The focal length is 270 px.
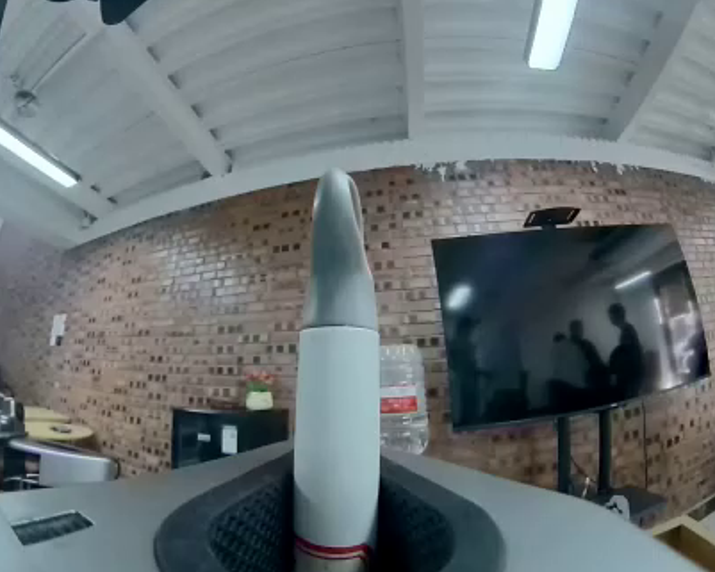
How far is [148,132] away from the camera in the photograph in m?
1.68

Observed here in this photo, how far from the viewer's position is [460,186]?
164.8 centimetres

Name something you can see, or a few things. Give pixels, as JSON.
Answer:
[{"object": "white broom handle", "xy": [334, 384]}]

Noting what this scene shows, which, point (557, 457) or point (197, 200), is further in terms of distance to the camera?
point (197, 200)

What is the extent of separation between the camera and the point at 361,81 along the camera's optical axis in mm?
1605

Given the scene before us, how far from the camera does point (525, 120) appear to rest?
6.019 ft

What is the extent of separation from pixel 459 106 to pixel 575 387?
78.22 inches

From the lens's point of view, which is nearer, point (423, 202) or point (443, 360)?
point (443, 360)

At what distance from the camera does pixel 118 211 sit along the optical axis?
7.102 feet

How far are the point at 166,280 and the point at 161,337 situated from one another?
0.44 m

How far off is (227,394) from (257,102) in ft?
6.58

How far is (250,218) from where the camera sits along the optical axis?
5.891ft

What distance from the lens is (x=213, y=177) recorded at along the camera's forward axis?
2038mm

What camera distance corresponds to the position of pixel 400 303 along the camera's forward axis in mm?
1445

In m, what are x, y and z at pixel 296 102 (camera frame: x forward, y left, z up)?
(1.713, 0.418, 1.339)

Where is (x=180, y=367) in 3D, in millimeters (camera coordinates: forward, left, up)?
(1491, 1139, -533)

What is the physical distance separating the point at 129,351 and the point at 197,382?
737 mm

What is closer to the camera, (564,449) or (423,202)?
(564,449)
